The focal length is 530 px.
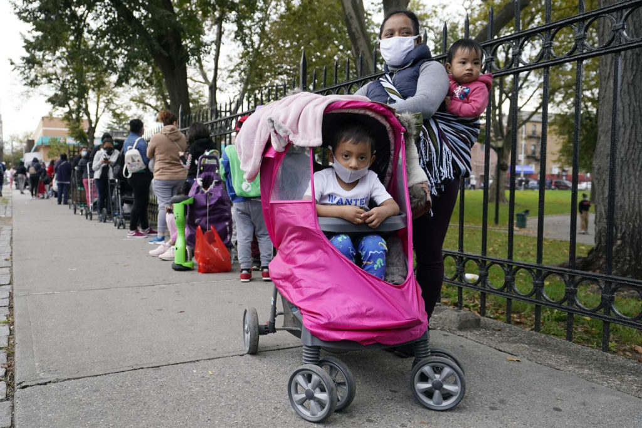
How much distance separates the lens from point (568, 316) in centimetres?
377

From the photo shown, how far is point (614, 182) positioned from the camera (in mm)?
3475

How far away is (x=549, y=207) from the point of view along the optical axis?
1195 inches

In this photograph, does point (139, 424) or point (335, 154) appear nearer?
point (139, 424)

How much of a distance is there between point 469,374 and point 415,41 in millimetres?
2002

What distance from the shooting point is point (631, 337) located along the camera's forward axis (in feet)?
13.4

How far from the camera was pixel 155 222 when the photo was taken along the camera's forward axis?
1209 cm

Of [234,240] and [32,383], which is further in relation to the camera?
[234,240]

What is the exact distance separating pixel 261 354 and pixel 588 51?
2934mm

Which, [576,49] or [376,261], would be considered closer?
[376,261]

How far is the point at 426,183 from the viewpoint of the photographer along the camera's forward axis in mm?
2982

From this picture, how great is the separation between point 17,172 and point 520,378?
33.4m

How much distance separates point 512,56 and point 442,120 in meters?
1.25

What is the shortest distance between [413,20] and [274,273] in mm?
1730

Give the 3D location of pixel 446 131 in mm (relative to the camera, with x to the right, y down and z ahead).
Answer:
(770, -503, 3268)

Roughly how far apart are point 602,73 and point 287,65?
21286 millimetres

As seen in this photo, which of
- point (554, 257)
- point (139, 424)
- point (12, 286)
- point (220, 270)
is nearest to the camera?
point (139, 424)

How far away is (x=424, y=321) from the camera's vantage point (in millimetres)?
2613

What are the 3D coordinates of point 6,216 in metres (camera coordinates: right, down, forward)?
(-7.97, 0.06, 13.52)

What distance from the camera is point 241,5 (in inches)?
717

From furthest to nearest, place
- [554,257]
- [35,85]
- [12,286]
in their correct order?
[35,85], [554,257], [12,286]

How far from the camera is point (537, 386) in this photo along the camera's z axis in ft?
9.74

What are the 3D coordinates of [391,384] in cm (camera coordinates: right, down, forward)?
(39, 94, 293)
